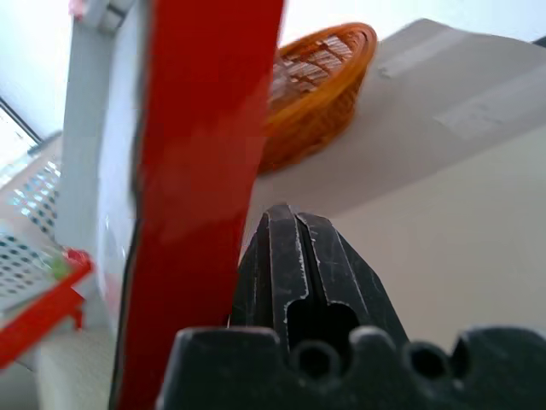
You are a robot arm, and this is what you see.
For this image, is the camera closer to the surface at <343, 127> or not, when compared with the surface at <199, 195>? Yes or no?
No

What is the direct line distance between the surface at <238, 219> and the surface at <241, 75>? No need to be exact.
Somewhere around 0.03m.

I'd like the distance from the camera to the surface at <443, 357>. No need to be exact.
Close to 0.06m.

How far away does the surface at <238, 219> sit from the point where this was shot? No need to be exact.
Maybe 0.07m.

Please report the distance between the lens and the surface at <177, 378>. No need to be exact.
0.05m from the camera.

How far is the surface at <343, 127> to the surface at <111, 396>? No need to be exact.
Straight line: 0.31m.

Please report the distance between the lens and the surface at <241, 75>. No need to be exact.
Its depth is about 0.06m.

